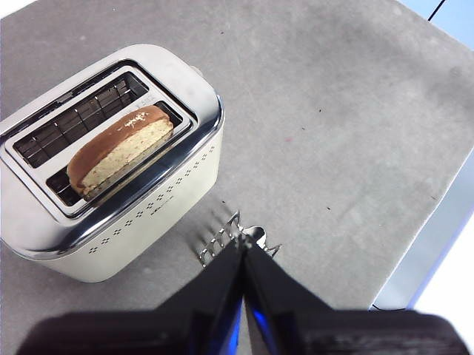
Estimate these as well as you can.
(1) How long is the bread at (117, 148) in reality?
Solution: 101 millimetres
